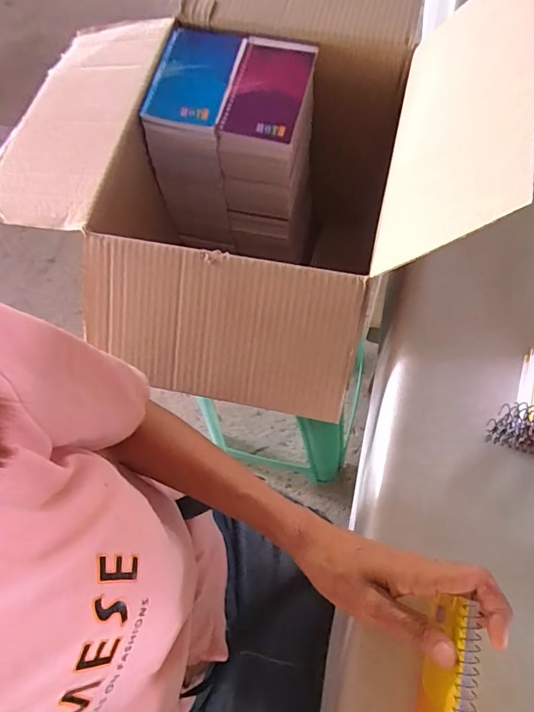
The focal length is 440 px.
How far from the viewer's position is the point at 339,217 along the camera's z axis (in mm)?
658

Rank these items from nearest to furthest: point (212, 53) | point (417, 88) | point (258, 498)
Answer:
point (258, 498) < point (417, 88) < point (212, 53)

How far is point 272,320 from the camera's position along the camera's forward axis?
42.2cm

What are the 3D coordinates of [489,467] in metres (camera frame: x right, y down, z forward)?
(0.192, 0.098, 0.353)

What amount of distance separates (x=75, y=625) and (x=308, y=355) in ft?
0.922

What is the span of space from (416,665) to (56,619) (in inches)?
10.07

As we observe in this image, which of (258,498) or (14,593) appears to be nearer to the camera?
(14,593)

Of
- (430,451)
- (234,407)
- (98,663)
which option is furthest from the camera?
(234,407)

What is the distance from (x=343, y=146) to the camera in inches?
23.37

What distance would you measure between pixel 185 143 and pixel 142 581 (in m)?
0.433

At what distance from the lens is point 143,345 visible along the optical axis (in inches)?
18.03

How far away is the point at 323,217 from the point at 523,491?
18.49 inches

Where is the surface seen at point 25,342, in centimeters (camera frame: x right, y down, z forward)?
(-12.4, -0.4, 24.2)

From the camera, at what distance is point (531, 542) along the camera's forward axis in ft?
1.081

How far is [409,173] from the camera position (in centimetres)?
43.8

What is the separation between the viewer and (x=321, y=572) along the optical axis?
283mm

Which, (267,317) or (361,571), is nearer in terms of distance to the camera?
(361,571)

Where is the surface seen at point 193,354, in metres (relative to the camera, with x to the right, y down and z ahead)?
(-0.071, 0.004, 0.448)

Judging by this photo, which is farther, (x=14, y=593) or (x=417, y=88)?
(x=417, y=88)

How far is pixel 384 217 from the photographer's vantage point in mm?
444

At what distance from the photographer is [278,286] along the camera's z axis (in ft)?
1.358

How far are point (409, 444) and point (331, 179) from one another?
1.352 ft

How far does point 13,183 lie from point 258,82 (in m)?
0.275
